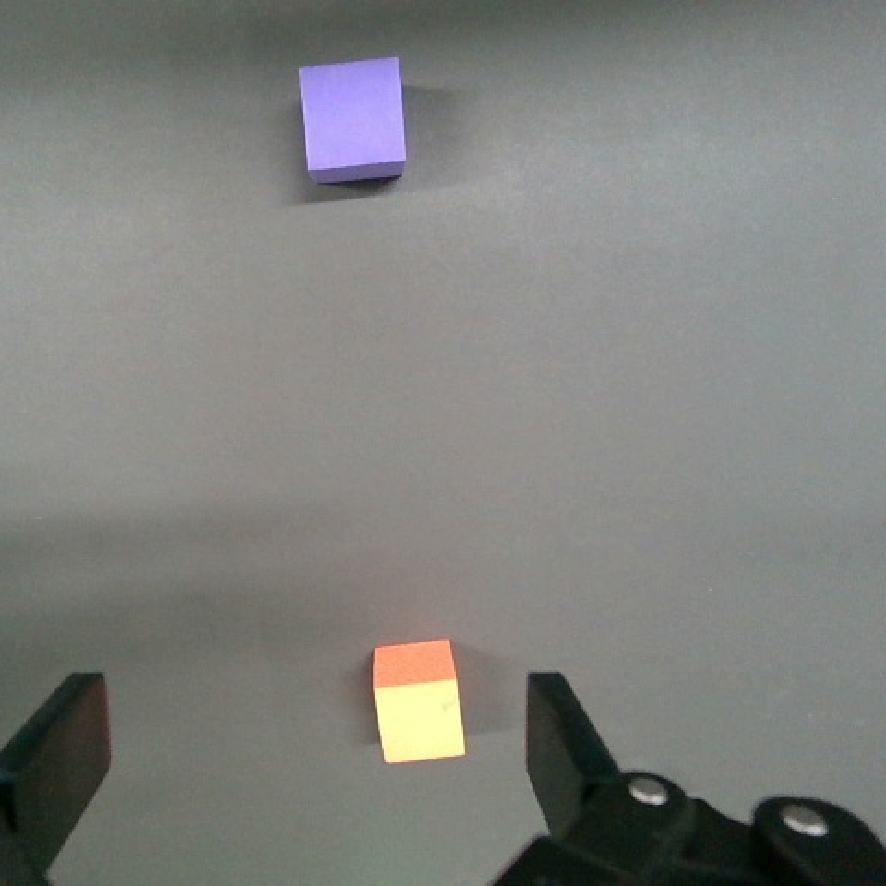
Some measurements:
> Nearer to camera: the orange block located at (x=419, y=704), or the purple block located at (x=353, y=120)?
the purple block
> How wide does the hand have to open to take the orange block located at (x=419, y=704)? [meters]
0.061 m
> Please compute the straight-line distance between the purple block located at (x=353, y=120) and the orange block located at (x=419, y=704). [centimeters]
39.7 cm
